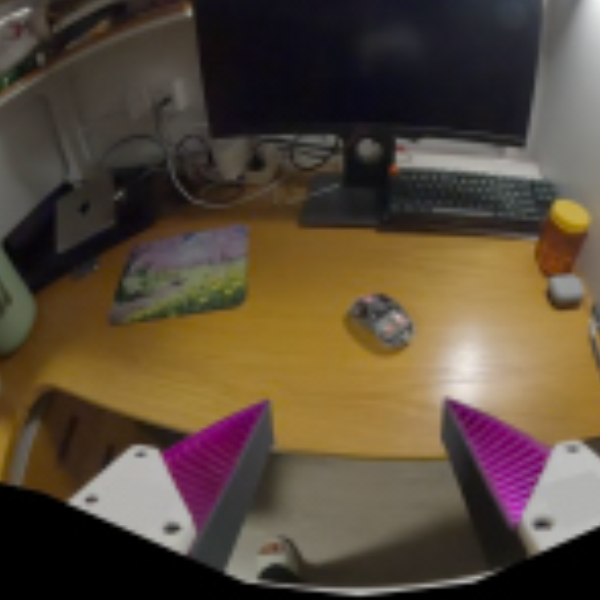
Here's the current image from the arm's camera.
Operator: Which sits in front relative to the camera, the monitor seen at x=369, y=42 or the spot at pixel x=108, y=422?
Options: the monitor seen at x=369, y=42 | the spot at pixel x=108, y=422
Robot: the monitor seen at x=369, y=42
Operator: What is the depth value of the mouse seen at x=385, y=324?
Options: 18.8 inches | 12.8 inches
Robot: 18.8 inches
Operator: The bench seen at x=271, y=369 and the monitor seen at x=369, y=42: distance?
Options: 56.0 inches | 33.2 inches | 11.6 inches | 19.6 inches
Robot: 19.6 inches
